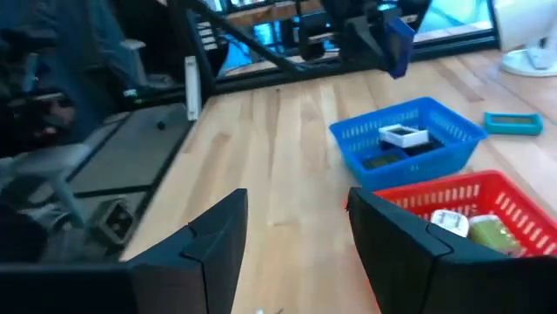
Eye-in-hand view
Operator: How far should you strafe to line up with the red tray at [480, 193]?
Robot: 0.190 m right.
Operator: How far into the scene is the red tray, counting from the camera?
Robot: 0.278 m.
